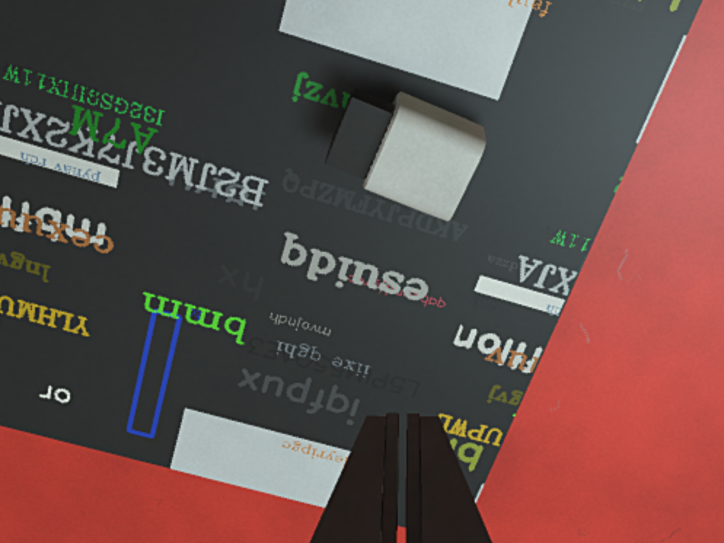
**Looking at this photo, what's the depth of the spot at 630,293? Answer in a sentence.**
The depth of the spot at 630,293 is 250 millimeters.

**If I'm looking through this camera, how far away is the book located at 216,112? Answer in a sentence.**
Along the camera's viewing axis, the book located at 216,112 is 224 millimeters out.

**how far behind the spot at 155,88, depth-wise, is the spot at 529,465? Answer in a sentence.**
Along the optical axis, the spot at 529,465 is offset behind the spot at 155,88 by 57 millimeters.

